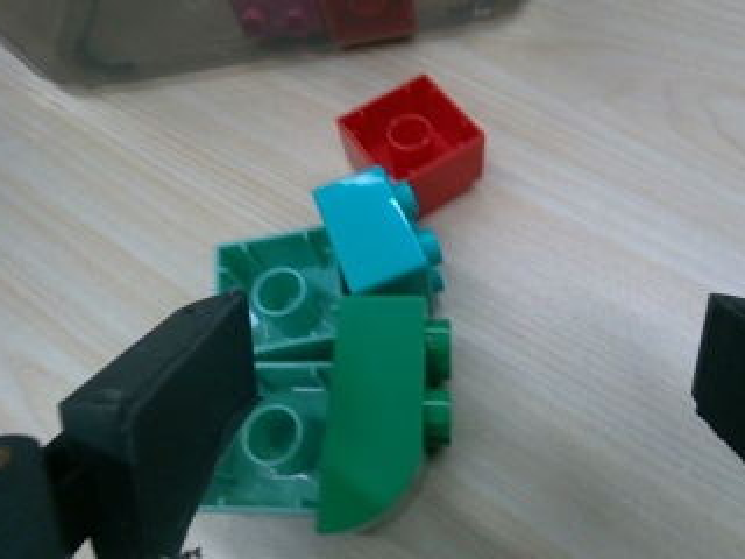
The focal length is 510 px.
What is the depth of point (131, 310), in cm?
15.0
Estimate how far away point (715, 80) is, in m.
0.178
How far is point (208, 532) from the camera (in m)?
0.121
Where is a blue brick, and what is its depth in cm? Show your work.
Location: (371, 238)
Edges: (338, 257), (419, 226)
Span in the image = √((419 − 338)² + (257 − 226)²) = 87 px
Actual span ≈ 2.1 cm
Depth = focal length × actual span / span in the image = 510 × 2.1 / 87 = 12.3 cm
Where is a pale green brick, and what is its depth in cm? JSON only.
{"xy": [273, 350], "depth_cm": 12.0}
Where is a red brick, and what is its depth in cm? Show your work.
Location: (415, 138)
Edges: (372, 101), (457, 193)
Span in the image = √((457 − 372)² + (193 − 101)²) = 125 px
Actual span ≈ 3.7 cm
Depth = focal length × actual span / span in the image = 510 × 3.7 / 125 = 15.1 cm
